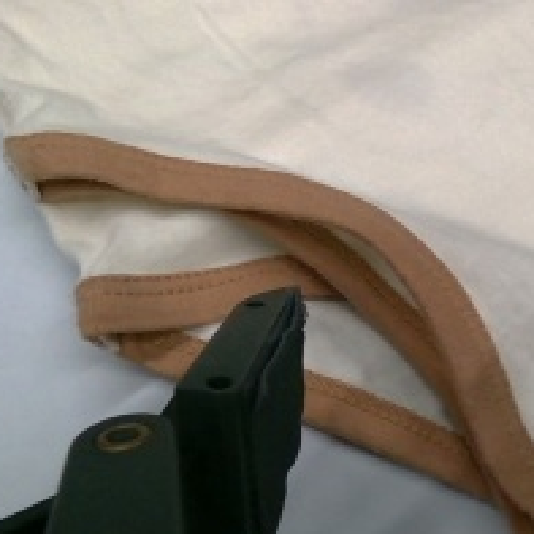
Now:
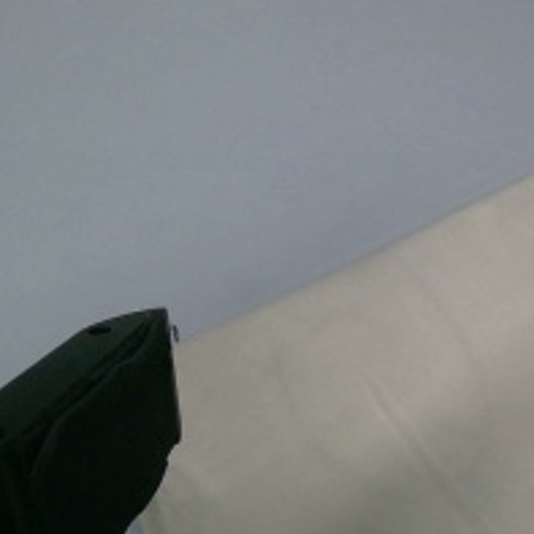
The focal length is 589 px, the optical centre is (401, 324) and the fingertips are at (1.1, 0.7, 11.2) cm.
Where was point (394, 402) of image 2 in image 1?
[219, 21]
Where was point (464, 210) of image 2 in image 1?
out of view
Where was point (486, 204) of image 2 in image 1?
out of view
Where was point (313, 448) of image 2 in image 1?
[139, 45]
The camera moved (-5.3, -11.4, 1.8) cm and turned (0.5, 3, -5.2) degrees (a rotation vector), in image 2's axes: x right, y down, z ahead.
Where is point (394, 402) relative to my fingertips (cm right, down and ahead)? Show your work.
Same point in image 1: (219, 21)
Lens distortion: small
Corrected for the turn = (219, 21) rotated by (-0.5, -3, 5.2) degrees = (214, 6)
Disparity in y = 6 - 402 = -396 px
Pixels from centre = 6 - 324 = -318 px
Depth = (focal length * move down - pixels from centre * move ahead) / disparity = (589 * (-11.4) - (-318) * 1.8) / (-396) = (-6714.6 - (-572.4)) / (-396) = -6142.2 / (-396) = 15.5 cm
Right of the camera = (x - centre x) * depth / focal length = (394 - 401) * 15.5 / 589 = -0.2 cm
Down from the camera = (y - centre y) * depth / focal length = (402 - 324) * 15.5 / 589 = 2.1 cm
Offset = (right, down, depth) - fingertips = (-0.2, 2.1, 15.5) - (1.1, 0.7, 11.2) = (-1.3, 1.4, 4.3) cm
Between the fingers? no
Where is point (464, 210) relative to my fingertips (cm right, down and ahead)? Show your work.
Same point in image 1: out of view, so can't triangulate
Depth ≈ 19.1 cm
Right of the camera = (x - centre x) * depth / focal length = (464 - 401) * 19.1 / 589 = 2.0 cm
Down from the camera = (y - centre y) * depth / focal length = (210 - 324) * 19.1 / 589 = -3.7 cm
Offset = (right, down, depth) - fingertips = (2.0, -3.7, 19.1) - (1.1, 0.7, 11.2) = (0.9, -4.4, 7.9) cm
Between the fingers? no
